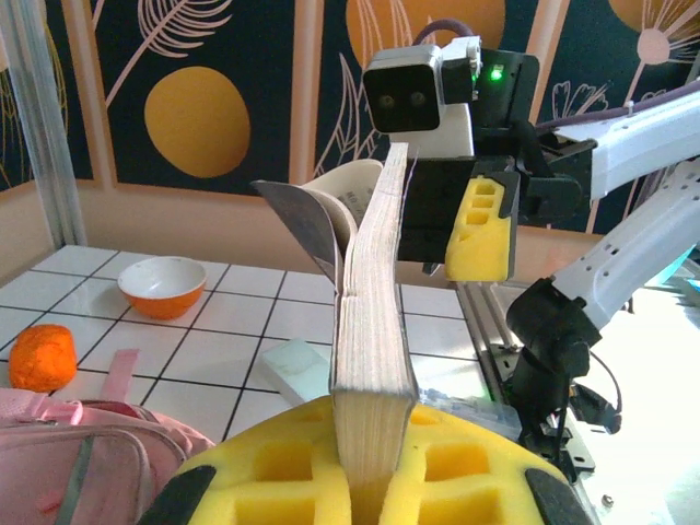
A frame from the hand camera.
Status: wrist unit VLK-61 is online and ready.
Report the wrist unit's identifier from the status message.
The wrist unit's identifier is VLK-61.
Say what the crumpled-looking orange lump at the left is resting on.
The orange lump is on the white tiled surface.
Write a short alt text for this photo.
Yellow gripper fingers hold a book upright over a white tiled table, with a robot arm in the background.
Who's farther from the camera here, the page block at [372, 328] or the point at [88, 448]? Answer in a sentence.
The point at [88, 448] is deeper.
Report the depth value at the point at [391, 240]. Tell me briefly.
Estimated at 97 mm.
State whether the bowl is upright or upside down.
Upright
